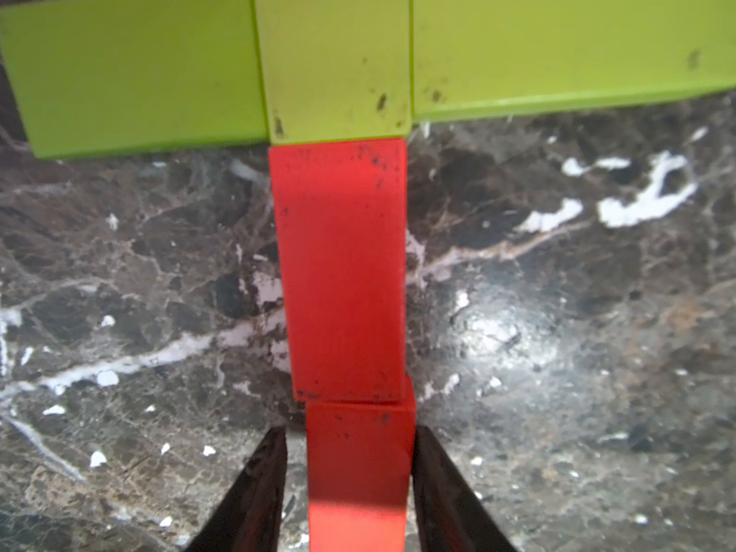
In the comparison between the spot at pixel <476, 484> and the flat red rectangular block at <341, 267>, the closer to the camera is the flat red rectangular block at <341, 267>.
